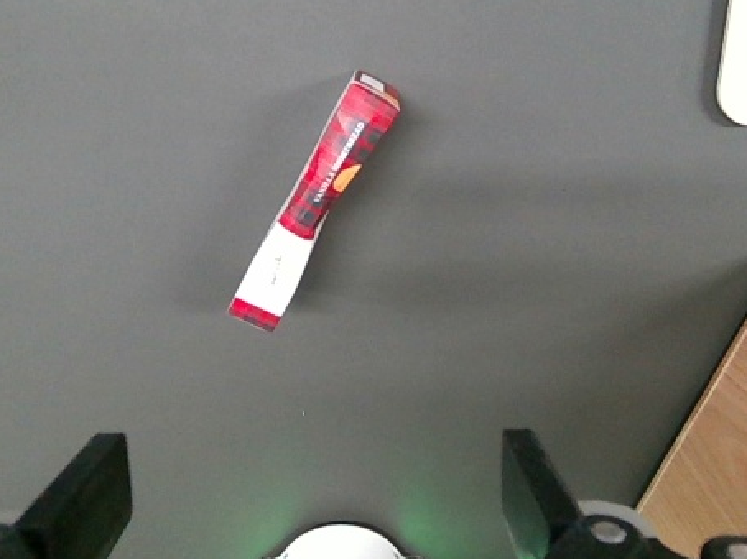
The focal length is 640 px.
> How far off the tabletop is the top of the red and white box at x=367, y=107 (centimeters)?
roughly 11 centimetres
